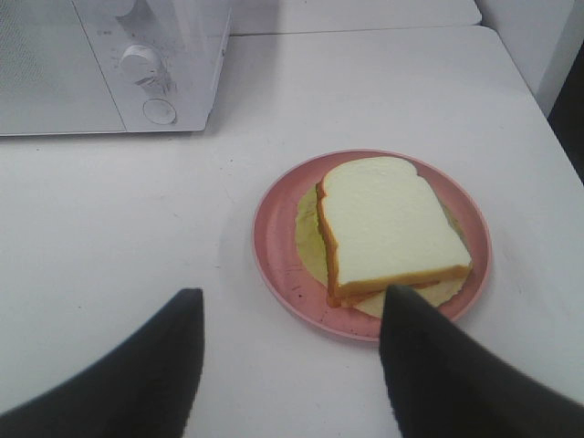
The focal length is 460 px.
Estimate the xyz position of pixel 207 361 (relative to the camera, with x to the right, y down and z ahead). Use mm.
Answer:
(-67, 128, 367)

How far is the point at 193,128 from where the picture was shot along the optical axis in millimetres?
529

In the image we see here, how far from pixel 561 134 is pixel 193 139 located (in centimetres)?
46.0

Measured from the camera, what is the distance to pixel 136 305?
40.4 centimetres

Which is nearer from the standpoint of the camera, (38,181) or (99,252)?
(99,252)

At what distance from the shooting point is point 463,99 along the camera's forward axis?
574 mm

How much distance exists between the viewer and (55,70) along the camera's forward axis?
476 mm

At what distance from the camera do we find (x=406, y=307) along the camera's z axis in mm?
103

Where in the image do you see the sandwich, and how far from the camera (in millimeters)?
(387,226), 381 millimeters

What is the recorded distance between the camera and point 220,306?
15.69 inches

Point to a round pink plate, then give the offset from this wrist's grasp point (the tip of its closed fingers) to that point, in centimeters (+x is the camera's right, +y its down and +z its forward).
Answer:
(278, 246), offset (-1.3, 1.2, 31.0)

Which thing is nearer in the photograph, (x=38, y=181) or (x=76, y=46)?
(x=76, y=46)

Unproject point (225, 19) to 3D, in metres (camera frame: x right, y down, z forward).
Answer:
(-0.095, -0.261, 0.659)

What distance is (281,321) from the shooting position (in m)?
0.39

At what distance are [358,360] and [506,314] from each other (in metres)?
0.13

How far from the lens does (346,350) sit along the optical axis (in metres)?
0.37

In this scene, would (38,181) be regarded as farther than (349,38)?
No

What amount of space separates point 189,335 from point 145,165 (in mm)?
450

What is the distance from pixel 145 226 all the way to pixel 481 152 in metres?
0.37
